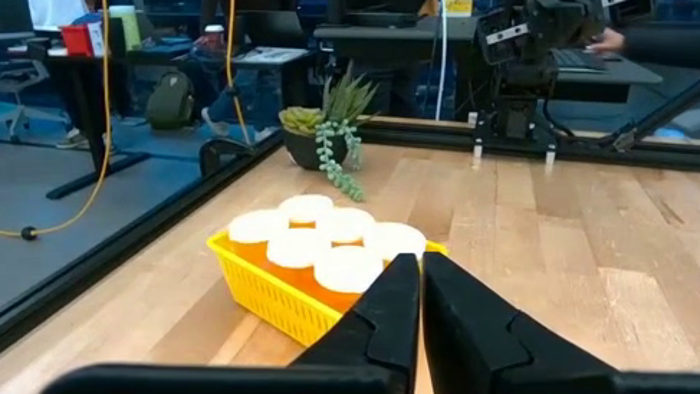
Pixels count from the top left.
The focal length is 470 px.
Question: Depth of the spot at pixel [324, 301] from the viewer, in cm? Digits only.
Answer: 31.0

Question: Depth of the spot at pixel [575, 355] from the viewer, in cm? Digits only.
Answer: 5.9

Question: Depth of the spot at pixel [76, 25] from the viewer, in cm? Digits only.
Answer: 215.7

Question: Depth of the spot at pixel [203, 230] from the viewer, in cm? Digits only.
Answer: 49.5

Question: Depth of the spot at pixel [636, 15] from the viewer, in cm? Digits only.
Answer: 49.5

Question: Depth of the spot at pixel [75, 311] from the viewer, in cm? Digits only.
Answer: 37.4

